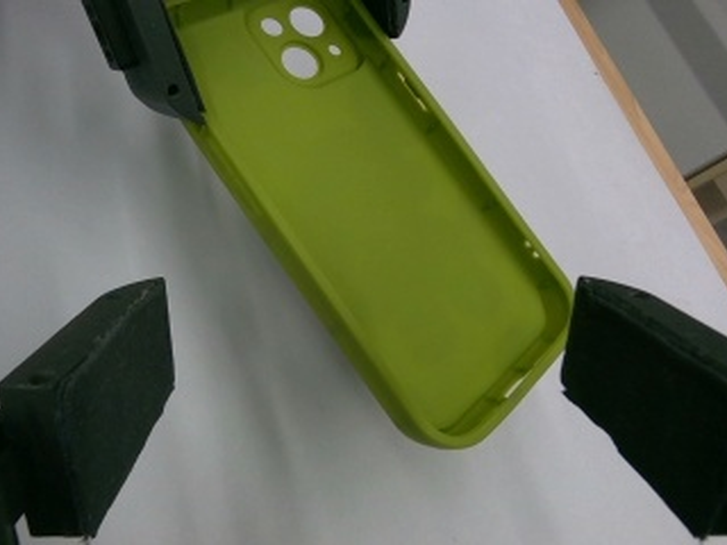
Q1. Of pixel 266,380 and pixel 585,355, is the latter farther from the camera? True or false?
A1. False.

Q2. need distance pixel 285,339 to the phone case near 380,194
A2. As the crow flies, pixel 285,339 to the phone case near 380,194 is 6.3 centimeters.

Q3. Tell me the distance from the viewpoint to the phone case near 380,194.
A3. Along the camera's viewing axis, the phone case near 380,194 is 15.7 centimeters out.

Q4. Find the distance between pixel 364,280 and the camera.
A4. Pixel 364,280 is at a depth of 14.6 centimeters.

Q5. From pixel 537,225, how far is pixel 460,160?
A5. Pixel 537,225 and pixel 460,160 are 14.1 centimeters apart.

